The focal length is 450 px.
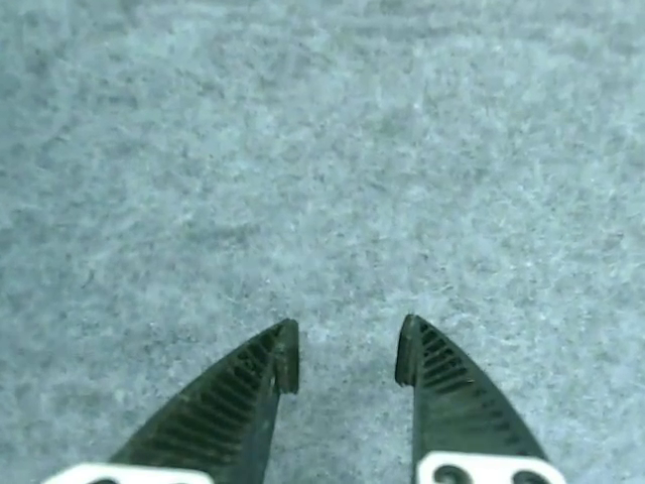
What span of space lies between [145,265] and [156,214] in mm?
15

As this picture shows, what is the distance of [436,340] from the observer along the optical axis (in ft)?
0.364

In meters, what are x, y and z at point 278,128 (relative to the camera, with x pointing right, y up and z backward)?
(-0.016, 0.033, -0.130)

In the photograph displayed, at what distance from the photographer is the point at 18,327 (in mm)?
125

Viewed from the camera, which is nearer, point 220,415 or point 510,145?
point 220,415

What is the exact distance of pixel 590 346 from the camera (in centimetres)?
14.4

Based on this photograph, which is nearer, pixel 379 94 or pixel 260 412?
pixel 260 412

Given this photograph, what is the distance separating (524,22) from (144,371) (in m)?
0.151

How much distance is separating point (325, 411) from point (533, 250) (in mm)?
80

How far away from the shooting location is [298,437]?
13.5 centimetres

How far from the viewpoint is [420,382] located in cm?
9.7

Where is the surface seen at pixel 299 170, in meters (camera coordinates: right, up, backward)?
(-0.010, 0.021, -0.131)

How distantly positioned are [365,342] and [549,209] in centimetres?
7.0

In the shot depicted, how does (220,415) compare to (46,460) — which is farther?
(46,460)

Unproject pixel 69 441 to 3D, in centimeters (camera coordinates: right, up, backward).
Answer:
(-7.5, -5.6, -12.8)

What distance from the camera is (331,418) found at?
0.136 meters

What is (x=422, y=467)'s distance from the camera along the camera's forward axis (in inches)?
2.90

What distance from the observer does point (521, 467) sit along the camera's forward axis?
7.5cm

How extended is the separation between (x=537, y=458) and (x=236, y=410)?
5.6 cm

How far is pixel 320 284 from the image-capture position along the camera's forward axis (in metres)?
0.134

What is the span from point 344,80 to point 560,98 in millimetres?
67
